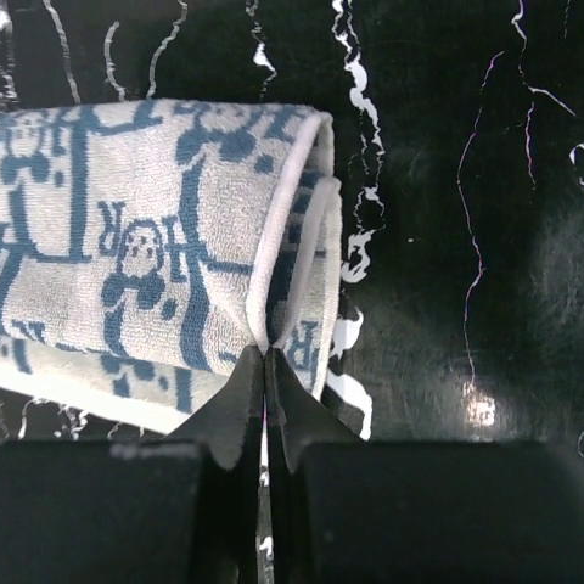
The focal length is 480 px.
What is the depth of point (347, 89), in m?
0.18
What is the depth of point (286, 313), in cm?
16.1
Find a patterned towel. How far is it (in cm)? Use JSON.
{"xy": [99, 254], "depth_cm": 19.7}
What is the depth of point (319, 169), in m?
0.18
